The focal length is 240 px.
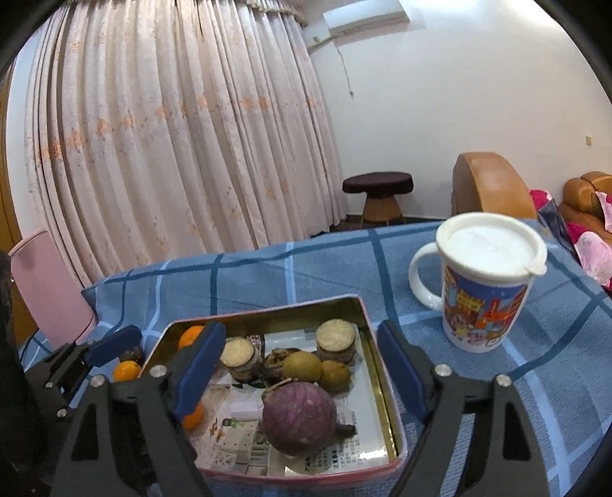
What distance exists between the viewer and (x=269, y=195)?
165.0cm

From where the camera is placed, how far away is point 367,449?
0.376 feet

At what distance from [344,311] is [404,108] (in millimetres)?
2324

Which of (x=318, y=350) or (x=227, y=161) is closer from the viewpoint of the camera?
(x=318, y=350)

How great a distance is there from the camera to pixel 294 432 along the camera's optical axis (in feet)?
0.35

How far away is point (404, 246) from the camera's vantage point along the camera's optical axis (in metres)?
0.25

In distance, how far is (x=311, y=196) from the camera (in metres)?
2.09

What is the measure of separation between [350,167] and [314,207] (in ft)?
2.26

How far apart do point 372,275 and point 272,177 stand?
5.142 feet

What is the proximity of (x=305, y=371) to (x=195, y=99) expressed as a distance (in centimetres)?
147.8

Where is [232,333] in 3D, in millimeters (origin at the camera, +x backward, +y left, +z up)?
(-230, 69, -75)

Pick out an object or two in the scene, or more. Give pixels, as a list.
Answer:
- tin (383, 367)

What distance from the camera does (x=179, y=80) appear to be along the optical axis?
3.067 feet

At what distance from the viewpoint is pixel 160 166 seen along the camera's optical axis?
1.02m

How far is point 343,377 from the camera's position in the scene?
16.2 cm

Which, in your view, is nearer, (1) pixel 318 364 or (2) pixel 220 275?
(1) pixel 318 364

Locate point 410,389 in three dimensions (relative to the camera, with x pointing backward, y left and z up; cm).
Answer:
(-6.7, -4.0, -4.5)

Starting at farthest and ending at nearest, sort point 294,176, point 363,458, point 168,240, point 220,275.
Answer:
point 294,176, point 168,240, point 220,275, point 363,458
